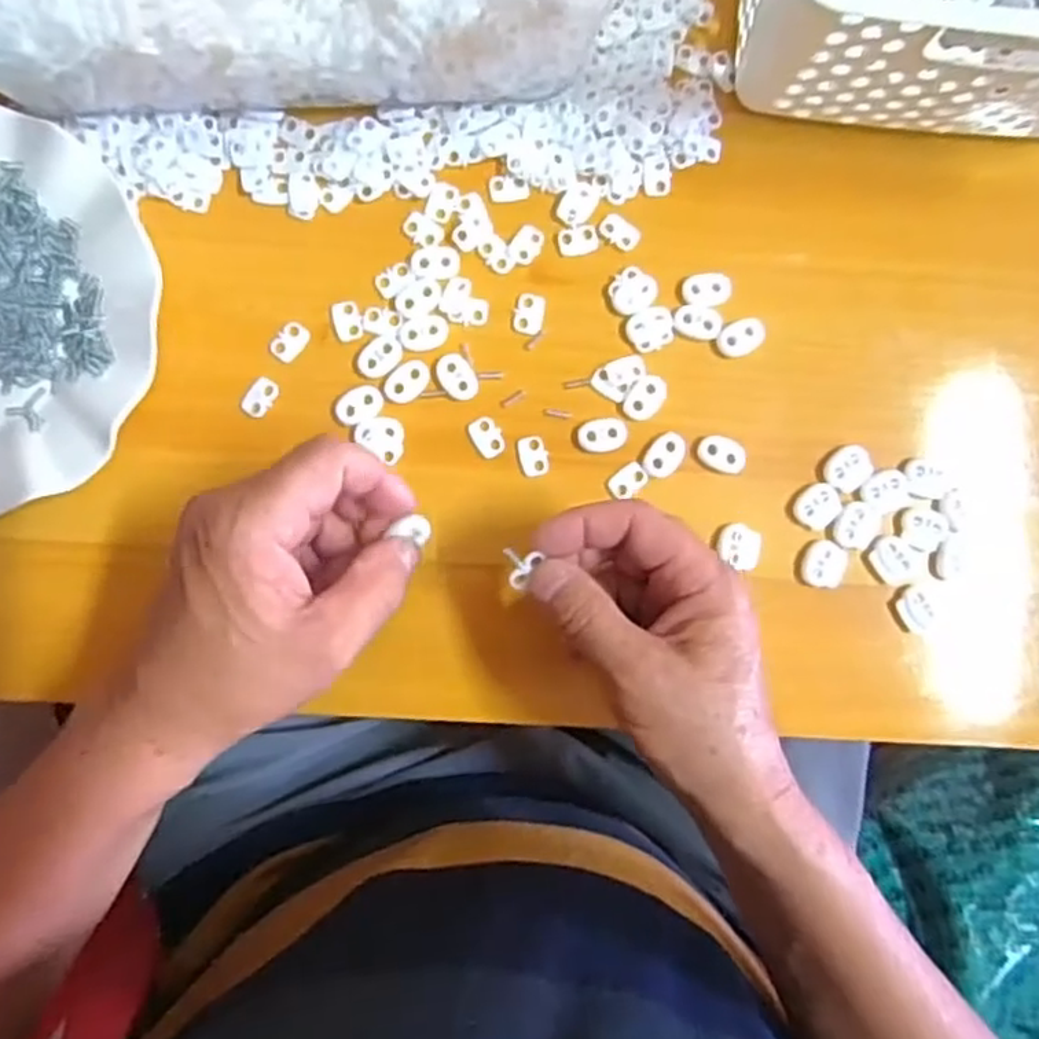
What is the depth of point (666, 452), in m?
0.403
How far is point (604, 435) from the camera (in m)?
0.402
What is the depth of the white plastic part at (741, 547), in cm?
40.5
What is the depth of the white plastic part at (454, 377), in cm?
40.3
